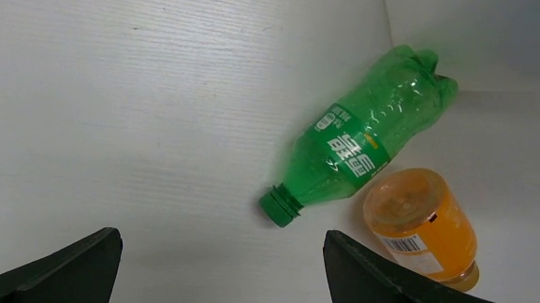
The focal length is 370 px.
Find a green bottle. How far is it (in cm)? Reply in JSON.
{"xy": [401, 98], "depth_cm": 24.9}
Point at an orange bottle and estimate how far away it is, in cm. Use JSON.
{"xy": [412, 210], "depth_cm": 26.7}
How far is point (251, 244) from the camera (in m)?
0.31
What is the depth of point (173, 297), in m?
0.31
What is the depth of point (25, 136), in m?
0.27
